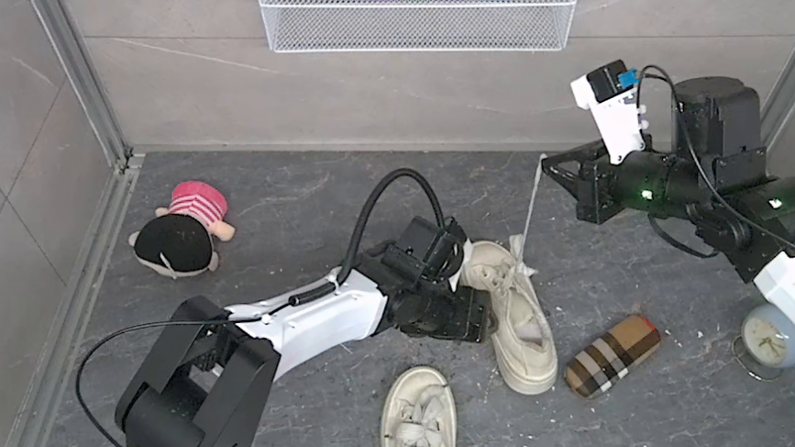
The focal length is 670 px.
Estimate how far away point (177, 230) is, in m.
1.00
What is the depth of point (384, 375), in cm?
94.9
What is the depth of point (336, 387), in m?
0.94
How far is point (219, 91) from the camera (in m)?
1.17
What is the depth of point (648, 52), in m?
1.11
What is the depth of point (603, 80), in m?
0.62
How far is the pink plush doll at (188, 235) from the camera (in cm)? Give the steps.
Actual span ~ 16.8 cm
Opposite edges: (151, 272), (225, 198)
Apparent span = sqrt((225 - 151)**2 + (272 - 198)**2) = 105 px
Depth = focal length * actual span / apparent span = 670 * 16.8 / 105 = 107.2 cm
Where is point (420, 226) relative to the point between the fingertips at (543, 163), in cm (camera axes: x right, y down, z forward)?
-13.5, 6.9, 2.0
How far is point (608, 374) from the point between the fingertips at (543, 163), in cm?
35.8
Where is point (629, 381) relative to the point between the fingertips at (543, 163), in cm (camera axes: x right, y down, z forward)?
16.1, 29.1, 20.0
